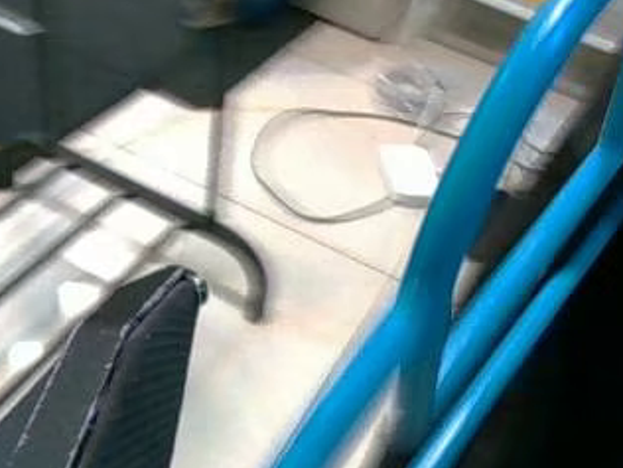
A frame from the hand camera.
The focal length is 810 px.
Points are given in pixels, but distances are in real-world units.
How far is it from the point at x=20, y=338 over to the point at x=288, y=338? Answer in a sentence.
The vector from the point at x=20, y=338 to the point at x=288, y=338 has a length of 32.6 centimetres.

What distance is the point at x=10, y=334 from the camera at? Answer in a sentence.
The point at x=10, y=334 has a depth from the camera of 99.5 centimetres.

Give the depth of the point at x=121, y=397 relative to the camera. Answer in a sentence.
Along the camera's viewing axis, the point at x=121, y=397 is 8.0 centimetres out.

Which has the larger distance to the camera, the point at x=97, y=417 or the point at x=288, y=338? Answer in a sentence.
For the point at x=97, y=417 versus the point at x=288, y=338, the deeper object is the point at x=288, y=338.

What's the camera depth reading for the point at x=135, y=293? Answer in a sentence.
From the viewpoint of this photo, the point at x=135, y=293 is 10.0 centimetres away.

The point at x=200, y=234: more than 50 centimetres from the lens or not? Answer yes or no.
Yes.

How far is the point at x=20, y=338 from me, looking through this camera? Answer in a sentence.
The range from the camera to the point at x=20, y=338 is 99.5 centimetres.

